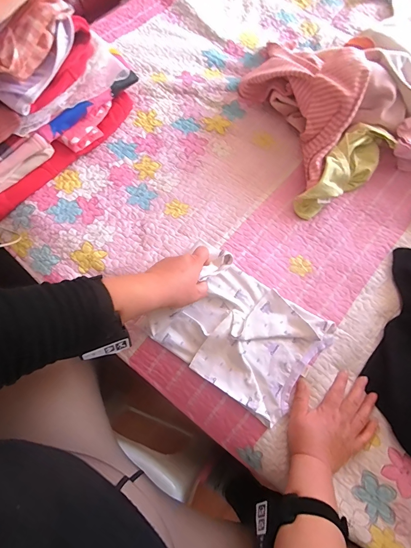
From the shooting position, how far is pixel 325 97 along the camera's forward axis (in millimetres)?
575

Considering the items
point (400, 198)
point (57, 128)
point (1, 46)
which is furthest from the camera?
point (400, 198)

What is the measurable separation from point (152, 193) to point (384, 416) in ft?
1.792

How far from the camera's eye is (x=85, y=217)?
22.99 inches

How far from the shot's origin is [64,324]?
0.344 metres

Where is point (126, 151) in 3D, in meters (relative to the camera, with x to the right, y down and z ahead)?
(-0.159, -0.246, 0.645)

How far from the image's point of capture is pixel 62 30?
0.483 m

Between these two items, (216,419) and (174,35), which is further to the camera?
(174,35)

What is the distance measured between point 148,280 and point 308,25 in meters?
0.771

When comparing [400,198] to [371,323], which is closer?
[371,323]

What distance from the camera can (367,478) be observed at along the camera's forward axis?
0.468 m

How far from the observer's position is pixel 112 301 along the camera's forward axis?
38.7 cm

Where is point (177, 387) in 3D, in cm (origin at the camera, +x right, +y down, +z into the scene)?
(-4.6, 18.5, 52.3)

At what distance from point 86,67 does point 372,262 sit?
0.625 m

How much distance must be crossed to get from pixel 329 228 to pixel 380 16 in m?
0.593

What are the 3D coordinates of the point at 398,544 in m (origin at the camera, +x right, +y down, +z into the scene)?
(0.261, 0.366, 0.435)

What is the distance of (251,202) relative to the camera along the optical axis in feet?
2.031

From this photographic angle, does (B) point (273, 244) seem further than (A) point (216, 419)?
Yes

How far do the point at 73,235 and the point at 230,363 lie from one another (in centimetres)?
35.1

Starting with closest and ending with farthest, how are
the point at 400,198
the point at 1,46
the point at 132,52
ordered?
the point at 1,46 < the point at 400,198 < the point at 132,52

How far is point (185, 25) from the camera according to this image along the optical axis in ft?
2.458

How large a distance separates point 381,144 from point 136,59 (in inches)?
21.80

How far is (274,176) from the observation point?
0.641 meters
